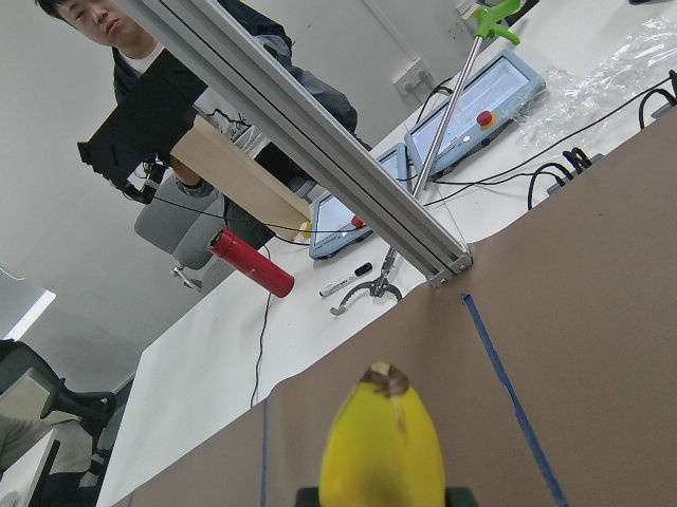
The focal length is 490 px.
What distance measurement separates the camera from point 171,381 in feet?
4.606

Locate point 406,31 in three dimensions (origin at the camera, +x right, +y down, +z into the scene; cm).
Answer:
(31.9, -105.3, 232.9)

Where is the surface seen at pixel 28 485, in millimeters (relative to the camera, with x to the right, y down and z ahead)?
(-1143, 858, 1782)

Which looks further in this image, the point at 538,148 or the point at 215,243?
the point at 215,243

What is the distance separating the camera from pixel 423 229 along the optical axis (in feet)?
2.030

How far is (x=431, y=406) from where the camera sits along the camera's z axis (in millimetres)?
586

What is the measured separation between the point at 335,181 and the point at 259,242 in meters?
1.034

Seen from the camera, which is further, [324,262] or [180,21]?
[324,262]

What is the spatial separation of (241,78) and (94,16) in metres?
1.154

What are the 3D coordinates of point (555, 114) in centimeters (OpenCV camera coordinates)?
(36.9, -23.5, 83.6)

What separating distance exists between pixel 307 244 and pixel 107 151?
530 mm

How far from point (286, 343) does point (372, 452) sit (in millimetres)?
975

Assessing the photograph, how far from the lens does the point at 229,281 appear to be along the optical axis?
1.531m

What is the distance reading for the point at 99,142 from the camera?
1.151 meters

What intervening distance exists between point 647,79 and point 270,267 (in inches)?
32.72

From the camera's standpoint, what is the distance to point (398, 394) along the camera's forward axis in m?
0.144

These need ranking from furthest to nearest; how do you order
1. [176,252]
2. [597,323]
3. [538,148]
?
1. [176,252]
2. [538,148]
3. [597,323]

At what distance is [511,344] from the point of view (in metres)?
0.555

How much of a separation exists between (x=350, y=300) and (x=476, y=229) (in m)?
0.297

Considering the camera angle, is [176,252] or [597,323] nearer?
[597,323]

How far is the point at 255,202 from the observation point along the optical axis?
1.294 metres

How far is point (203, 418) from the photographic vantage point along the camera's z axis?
1.156 metres

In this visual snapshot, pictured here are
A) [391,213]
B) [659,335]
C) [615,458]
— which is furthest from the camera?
[391,213]
